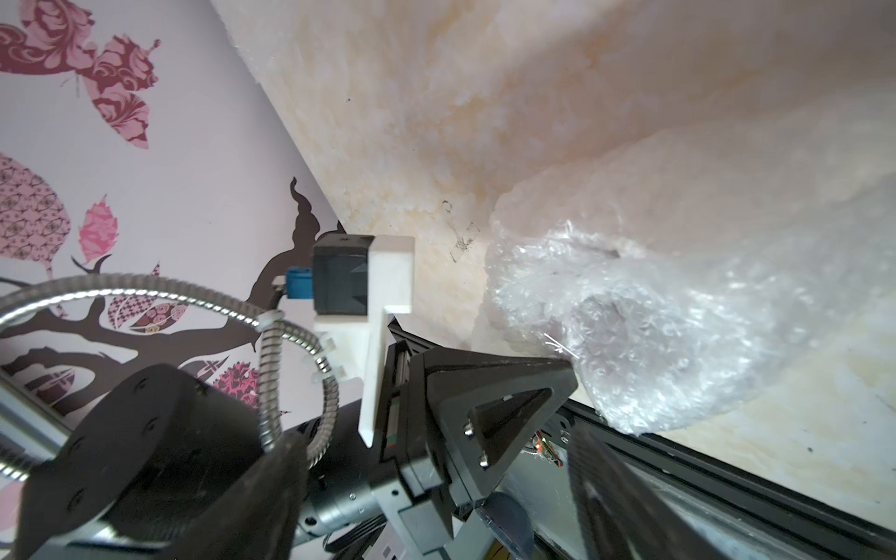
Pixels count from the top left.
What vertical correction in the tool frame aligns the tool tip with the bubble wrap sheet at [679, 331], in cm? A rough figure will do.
2 centimeters up
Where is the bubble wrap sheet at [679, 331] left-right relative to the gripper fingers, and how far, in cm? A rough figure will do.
8 centimeters right
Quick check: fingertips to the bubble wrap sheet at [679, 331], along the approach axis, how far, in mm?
25 millimeters
